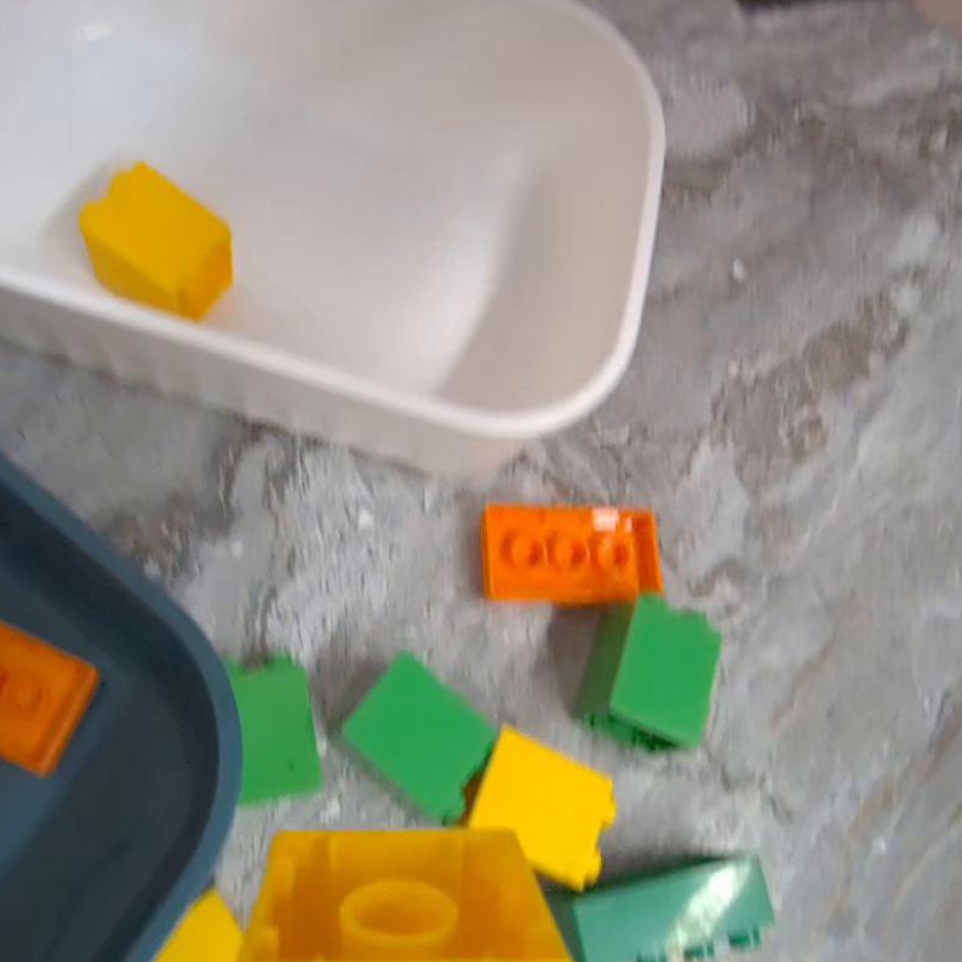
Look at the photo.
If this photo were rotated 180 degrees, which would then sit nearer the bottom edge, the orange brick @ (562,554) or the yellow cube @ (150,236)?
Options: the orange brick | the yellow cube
the yellow cube
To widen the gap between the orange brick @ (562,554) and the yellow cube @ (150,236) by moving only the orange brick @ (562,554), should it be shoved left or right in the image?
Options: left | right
right
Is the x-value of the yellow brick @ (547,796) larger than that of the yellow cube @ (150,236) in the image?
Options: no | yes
yes
